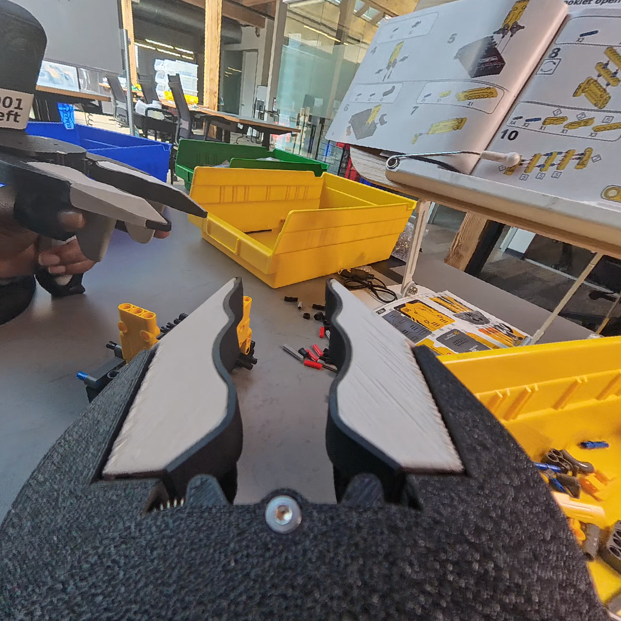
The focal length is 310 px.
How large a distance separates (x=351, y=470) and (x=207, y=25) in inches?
245.12

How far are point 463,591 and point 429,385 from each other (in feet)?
0.14

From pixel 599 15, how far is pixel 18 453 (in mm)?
472

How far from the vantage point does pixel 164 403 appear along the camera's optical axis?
0.240 feet

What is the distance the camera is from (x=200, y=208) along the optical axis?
0.829ft

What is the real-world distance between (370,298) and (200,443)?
1.204 feet

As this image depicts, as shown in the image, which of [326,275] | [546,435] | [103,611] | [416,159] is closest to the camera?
[103,611]

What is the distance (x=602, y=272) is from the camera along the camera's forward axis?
6.069ft

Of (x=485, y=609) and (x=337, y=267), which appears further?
(x=337, y=267)

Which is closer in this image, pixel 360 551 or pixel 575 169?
pixel 360 551

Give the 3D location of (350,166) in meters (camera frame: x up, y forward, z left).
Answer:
(2.290, 5.039, -0.610)

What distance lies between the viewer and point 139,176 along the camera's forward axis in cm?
25.1

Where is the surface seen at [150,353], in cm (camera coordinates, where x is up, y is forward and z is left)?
(-1.2, 8.8, 4.7)

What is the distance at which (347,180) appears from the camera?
59.0 centimetres

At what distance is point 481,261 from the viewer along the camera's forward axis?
6.527 ft

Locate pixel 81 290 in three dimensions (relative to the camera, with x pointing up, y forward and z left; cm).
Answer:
(2.1, 30.0, 23.3)

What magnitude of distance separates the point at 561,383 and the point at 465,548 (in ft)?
0.65

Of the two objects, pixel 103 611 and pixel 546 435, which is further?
pixel 546 435

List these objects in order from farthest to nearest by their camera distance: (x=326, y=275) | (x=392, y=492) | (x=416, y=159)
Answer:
(x=326, y=275), (x=416, y=159), (x=392, y=492)

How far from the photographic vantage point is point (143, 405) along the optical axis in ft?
0.24

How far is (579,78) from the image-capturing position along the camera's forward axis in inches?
9.43

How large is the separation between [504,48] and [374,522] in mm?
337

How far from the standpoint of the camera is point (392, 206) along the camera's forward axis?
1.511 ft
